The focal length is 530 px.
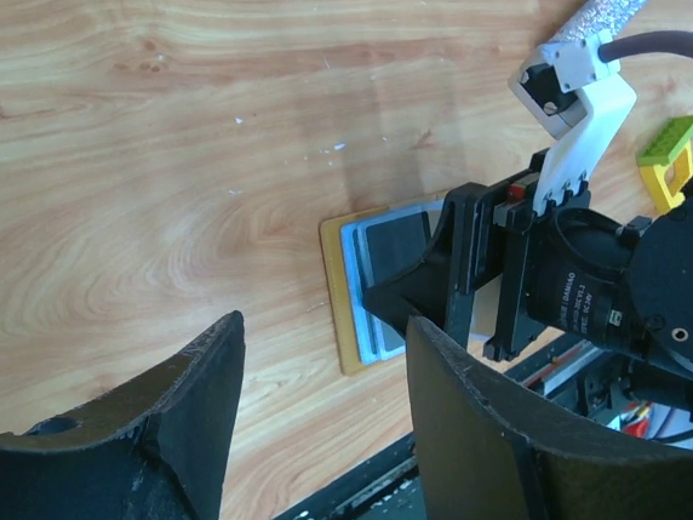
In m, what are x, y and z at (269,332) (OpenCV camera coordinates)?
(-0.046, 0.043, 0.311)

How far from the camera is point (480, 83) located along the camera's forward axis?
41.1cm

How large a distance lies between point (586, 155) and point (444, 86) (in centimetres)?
16.3

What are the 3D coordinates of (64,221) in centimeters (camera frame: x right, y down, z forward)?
(-13.3, -1.8, 24.1)

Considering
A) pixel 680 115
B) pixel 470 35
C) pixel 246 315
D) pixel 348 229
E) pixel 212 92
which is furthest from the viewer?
pixel 680 115

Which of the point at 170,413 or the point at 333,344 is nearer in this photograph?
the point at 170,413

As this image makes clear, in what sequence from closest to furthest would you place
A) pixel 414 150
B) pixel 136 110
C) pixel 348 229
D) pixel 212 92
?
pixel 136 110, pixel 212 92, pixel 348 229, pixel 414 150

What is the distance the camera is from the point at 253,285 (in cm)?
30.2

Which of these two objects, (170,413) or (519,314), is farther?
(519,314)

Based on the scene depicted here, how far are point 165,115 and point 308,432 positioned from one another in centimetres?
20.7

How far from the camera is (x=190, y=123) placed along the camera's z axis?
0.28m

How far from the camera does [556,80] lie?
22.7 centimetres

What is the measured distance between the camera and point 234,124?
0.950ft

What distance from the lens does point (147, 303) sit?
266 millimetres

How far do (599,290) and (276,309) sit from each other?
173mm

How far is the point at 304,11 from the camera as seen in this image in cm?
31.3

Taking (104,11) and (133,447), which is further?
(104,11)

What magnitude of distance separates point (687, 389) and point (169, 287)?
492 mm

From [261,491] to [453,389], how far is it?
25.8 centimetres

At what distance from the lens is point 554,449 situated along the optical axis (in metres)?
0.06

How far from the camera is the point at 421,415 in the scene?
12.1 cm

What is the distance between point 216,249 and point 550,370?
0.36 metres

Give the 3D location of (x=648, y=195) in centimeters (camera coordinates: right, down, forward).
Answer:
(33.5, -7.1, 58.9)
